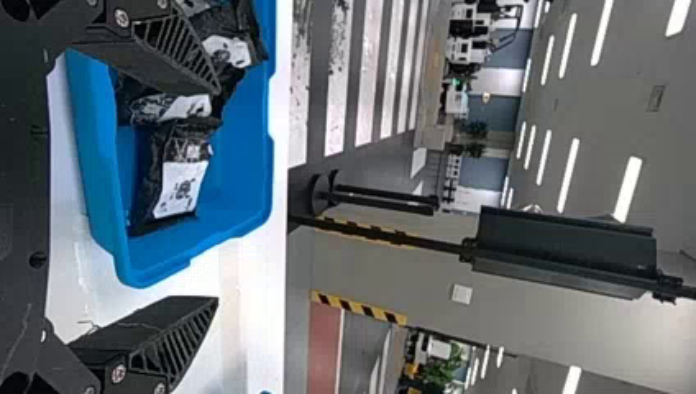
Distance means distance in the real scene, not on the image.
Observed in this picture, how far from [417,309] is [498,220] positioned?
1.210 meters

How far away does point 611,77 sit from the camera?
473.2 centimetres

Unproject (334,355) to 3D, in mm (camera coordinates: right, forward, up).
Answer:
(-158, 3897, -1760)

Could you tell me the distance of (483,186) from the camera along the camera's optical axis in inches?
503.05

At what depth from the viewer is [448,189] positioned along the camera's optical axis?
43.039 ft

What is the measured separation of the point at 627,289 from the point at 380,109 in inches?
119.57

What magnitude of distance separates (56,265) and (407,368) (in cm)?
1140.3

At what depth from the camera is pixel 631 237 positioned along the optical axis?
4.973ft

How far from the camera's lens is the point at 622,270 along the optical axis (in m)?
1.497

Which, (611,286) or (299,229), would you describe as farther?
(299,229)

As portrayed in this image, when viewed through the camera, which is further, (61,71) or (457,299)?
(457,299)

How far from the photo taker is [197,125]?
38.8 centimetres

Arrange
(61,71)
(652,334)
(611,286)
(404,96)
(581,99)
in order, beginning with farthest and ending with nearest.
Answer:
1. (581,99)
2. (404,96)
3. (652,334)
4. (611,286)
5. (61,71)

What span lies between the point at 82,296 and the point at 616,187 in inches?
193.42

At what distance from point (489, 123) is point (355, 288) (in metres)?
11.147

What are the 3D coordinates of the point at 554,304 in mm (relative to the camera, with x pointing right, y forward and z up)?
(1347, 2310, -715)

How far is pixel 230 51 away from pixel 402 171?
19.157 feet

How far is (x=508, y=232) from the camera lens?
1.657 metres

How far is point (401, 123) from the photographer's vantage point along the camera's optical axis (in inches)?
211.24

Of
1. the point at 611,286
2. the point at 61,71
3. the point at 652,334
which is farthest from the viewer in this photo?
the point at 652,334

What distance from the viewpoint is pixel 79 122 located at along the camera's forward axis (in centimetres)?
29.3

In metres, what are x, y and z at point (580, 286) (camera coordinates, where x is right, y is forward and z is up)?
(1.083, 1.645, -0.425)

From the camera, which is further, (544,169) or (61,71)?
(544,169)
